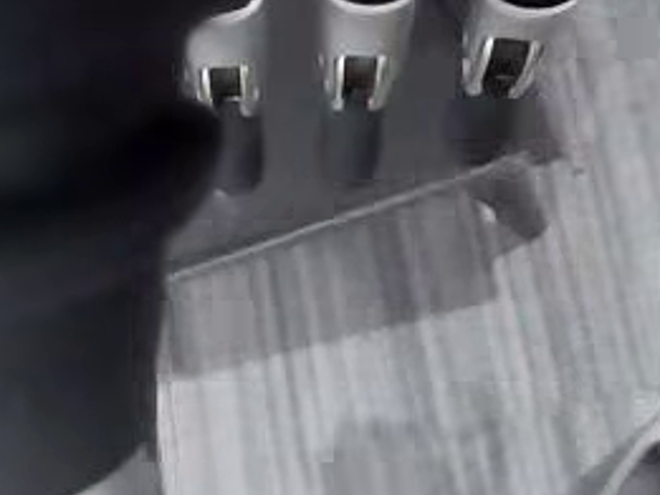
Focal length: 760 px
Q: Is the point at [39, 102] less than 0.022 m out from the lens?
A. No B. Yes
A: A. No
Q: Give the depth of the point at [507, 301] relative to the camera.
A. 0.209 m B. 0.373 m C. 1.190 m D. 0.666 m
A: D. 0.666 m
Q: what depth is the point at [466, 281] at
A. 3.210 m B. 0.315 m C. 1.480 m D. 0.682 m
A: D. 0.682 m
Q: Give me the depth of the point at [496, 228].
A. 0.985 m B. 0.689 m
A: B. 0.689 m
